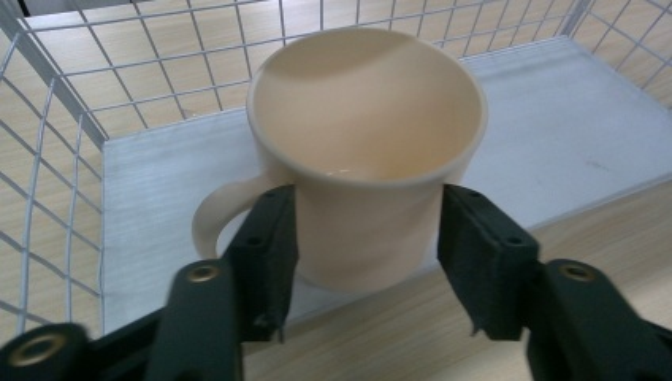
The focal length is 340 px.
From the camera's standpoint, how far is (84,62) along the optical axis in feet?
0.958

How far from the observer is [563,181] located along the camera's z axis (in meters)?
0.218

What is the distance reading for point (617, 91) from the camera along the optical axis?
0.276 metres

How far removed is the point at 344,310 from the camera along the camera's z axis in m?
0.180

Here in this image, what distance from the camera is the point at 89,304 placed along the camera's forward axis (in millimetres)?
177

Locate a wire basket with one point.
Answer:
[48, 159]

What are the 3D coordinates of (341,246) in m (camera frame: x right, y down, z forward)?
(0.003, 0.021, 0.126)

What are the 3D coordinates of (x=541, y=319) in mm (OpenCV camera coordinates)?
(41, 26, 68)

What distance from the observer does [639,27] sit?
14.46 inches

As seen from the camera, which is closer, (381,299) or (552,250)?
(381,299)

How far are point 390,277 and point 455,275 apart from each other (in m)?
0.079

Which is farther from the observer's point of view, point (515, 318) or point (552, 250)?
point (552, 250)

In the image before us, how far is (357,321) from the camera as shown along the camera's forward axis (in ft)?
0.582

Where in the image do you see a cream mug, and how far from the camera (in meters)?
[368, 159], 0.204 meters

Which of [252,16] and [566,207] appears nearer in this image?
[566,207]

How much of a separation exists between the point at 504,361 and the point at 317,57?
0.576 ft

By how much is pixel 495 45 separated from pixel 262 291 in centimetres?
33.8

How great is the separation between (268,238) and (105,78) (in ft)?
0.949

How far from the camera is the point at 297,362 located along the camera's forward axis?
165 millimetres
